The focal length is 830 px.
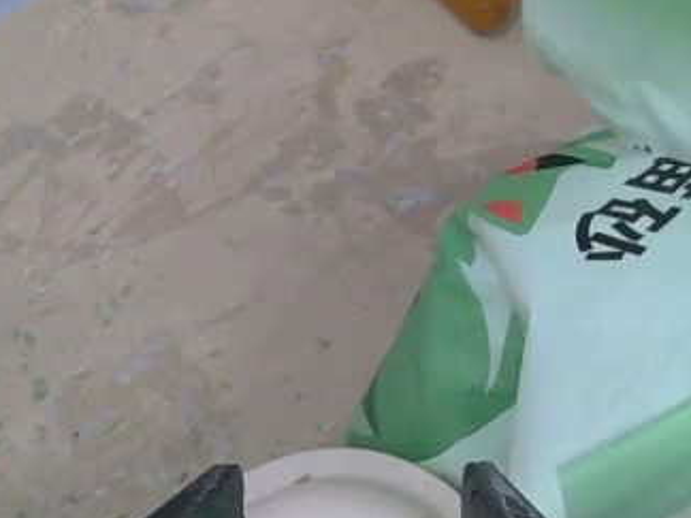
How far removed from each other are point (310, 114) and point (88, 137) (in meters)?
0.121

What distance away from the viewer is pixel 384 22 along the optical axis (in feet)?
1.613

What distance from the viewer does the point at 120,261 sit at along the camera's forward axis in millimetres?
437

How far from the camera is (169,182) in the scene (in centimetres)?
45.5

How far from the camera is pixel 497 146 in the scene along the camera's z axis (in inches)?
17.89

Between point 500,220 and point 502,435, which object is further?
point 502,435

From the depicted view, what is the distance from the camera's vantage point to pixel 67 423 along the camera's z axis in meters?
0.402

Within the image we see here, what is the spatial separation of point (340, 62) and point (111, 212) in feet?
0.495

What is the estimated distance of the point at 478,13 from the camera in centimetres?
47.0

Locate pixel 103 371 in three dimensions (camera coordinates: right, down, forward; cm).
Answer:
(-11.9, 5.6, 41.2)

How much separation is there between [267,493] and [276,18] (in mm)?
301

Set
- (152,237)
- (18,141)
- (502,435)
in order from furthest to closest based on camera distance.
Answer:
(18,141) > (152,237) > (502,435)

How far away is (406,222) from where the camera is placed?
43.8cm

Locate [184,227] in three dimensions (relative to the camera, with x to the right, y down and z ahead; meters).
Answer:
(-0.083, -0.016, 0.443)

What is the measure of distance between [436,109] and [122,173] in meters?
0.173

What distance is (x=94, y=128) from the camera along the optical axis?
1.547 feet

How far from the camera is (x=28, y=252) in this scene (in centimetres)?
44.2

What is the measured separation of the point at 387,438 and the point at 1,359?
21.1cm

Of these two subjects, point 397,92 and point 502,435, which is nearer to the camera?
point 502,435

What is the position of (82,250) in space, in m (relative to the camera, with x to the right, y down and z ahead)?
(-0.136, -0.004, 0.441)

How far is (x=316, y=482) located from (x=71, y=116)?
279 mm

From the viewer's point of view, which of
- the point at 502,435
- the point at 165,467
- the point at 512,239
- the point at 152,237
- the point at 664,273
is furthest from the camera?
the point at 152,237
